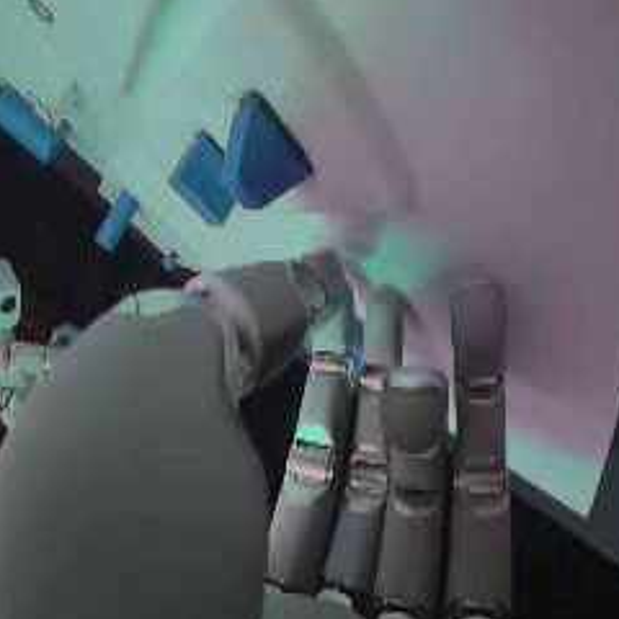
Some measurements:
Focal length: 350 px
[request] Compute the depth of point column 295, row 220 in camera coordinates. Don't use digits.
[reply] fourteen centimetres
[request] Which one's nearer, point column 225, row 132 or point column 499, row 143?
[reply] point column 499, row 143
[request] which of point column 264, row 70 and point column 447, row 272 does the camera see from farther away
[reply] point column 447, row 272
[request] What's the 3D distance point column 264, row 70 to point column 499, row 143? Don't use digits.
[reply] five centimetres
[request] So how far is point column 295, row 220 from point column 383, row 156? Don't use digits.
[reply] seven centimetres
[request] distance from camera to point column 416, row 215? Don't use digits.
[reply] ten centimetres
[request] Give the depth of point column 383, row 156 relative to the camera. Don't use digits.
[reply] eight centimetres
